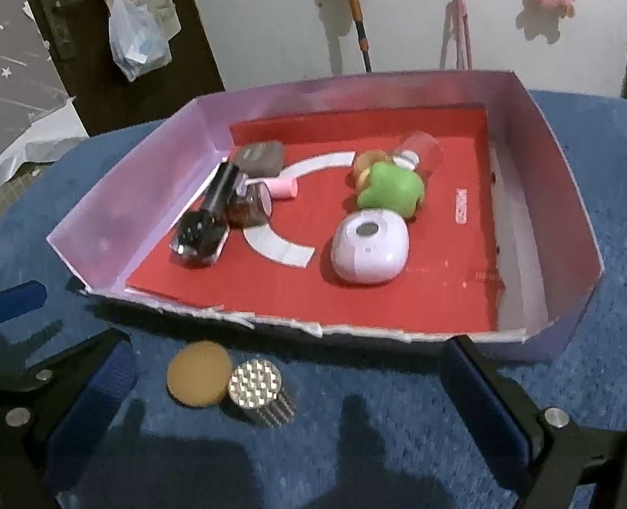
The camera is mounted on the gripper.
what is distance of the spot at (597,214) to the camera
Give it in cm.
approx. 21.3 cm
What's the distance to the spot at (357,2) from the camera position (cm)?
approx. 105.4 cm
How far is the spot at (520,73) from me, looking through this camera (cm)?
approx. 116.8 cm
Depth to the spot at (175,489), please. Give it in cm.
approx. 15.0 cm
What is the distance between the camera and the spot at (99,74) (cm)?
approx. 88.2 cm
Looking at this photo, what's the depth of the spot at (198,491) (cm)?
approx. 14.8 cm
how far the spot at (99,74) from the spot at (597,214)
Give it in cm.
approx. 120.2 cm
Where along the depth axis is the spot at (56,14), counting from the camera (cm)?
approx. 68.2 cm
